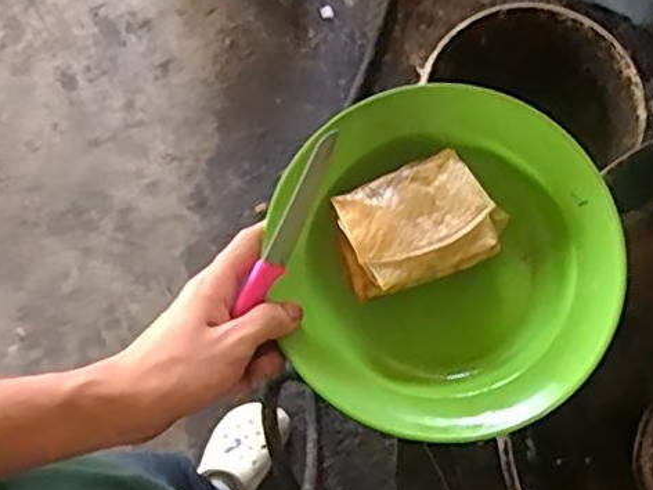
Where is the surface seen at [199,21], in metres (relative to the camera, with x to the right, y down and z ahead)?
(-0.264, -0.466, 1.652)

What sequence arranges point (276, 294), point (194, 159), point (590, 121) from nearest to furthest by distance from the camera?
1. point (276, 294)
2. point (590, 121)
3. point (194, 159)

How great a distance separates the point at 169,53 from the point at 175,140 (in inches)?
7.26

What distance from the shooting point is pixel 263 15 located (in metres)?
1.655

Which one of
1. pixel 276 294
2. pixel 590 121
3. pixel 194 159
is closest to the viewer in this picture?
pixel 276 294

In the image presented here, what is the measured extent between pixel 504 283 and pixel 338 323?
0.375 ft

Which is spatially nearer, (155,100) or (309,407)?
(309,407)

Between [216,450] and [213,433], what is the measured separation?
38 mm

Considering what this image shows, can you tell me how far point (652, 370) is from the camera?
76.7 centimetres

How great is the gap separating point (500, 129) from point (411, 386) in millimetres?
171

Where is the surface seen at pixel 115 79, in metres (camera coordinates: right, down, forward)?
(-0.428, -0.335, 1.607)

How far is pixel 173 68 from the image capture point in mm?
1607

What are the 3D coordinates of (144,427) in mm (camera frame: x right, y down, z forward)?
(-97, 97, 422)

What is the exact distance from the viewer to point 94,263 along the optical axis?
1.562 meters

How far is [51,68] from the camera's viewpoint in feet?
5.327

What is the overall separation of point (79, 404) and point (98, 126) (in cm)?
128.7

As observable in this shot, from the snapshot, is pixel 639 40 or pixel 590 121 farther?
pixel 639 40

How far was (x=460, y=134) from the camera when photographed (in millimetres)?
502

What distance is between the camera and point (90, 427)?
1.334 ft

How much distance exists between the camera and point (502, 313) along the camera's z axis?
50.8 centimetres

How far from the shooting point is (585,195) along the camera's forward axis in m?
0.496

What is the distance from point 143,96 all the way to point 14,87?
0.281 m

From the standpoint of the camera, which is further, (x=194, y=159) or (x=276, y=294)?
(x=194, y=159)
